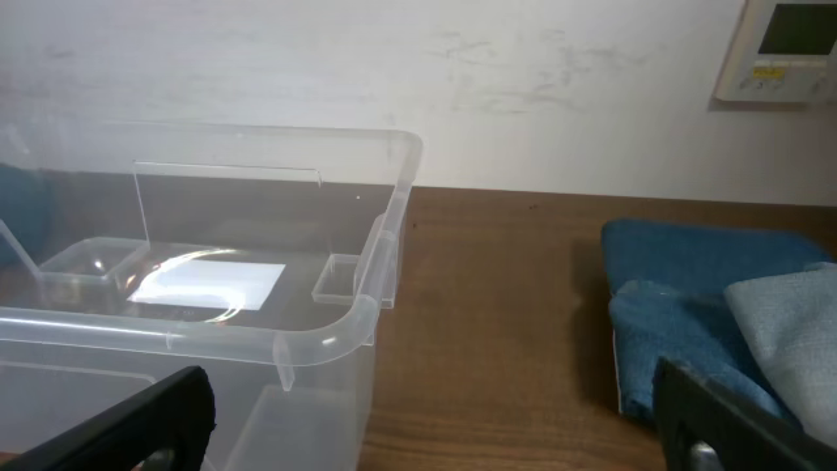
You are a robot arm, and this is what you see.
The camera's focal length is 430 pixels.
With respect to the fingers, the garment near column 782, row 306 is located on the right.
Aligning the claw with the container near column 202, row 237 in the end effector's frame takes 23.4 centimeters left and 12.3 centimeters down.
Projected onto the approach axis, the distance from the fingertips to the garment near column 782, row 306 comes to 14.8 centimeters.
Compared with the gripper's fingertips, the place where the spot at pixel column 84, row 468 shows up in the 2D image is lower.
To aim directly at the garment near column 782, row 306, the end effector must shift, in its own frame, down.
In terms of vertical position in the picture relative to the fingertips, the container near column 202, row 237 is further up.
